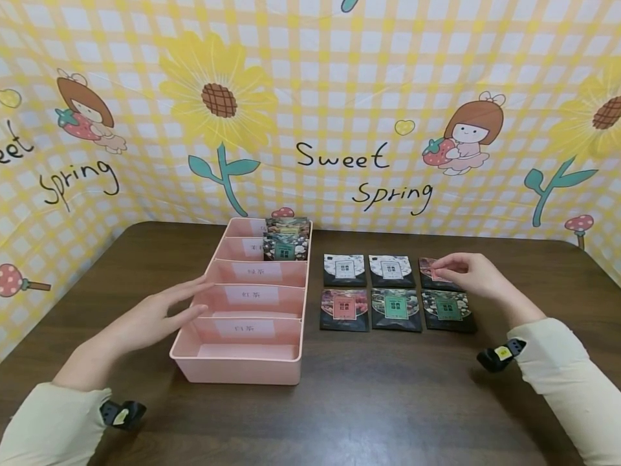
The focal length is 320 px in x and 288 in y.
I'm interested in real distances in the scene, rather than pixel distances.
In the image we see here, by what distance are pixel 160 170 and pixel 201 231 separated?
0.595 feet

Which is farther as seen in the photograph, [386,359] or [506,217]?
[506,217]

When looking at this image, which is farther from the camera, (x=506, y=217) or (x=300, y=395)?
(x=506, y=217)

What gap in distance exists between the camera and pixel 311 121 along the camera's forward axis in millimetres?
491

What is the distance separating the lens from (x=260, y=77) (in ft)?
1.48

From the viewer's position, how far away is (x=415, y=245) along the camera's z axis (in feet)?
2.24

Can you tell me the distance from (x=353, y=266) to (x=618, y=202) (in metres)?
0.52

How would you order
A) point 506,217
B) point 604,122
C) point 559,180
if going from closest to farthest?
1. point 604,122
2. point 559,180
3. point 506,217

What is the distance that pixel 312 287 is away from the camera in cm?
56.8

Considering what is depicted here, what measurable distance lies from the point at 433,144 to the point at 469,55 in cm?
14.6

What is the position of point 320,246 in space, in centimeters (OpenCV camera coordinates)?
(2.2, 3.1, 66.6)

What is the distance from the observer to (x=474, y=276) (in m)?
0.43

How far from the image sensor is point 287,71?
43.8 cm

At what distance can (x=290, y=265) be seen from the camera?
1.750ft

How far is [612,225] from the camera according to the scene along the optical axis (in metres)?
0.58

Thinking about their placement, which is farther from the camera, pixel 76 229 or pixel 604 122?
pixel 76 229

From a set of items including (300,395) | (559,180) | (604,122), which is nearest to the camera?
(300,395)

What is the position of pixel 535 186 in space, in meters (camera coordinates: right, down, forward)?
(0.436, -0.100, 0.589)

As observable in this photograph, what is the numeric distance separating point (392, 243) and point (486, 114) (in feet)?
1.06

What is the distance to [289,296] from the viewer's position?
1.644 feet

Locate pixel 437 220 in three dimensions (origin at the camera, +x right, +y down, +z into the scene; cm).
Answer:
(27.1, -2.9, 66.1)

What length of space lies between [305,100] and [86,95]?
33.9 cm

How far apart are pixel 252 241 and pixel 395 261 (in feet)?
0.92
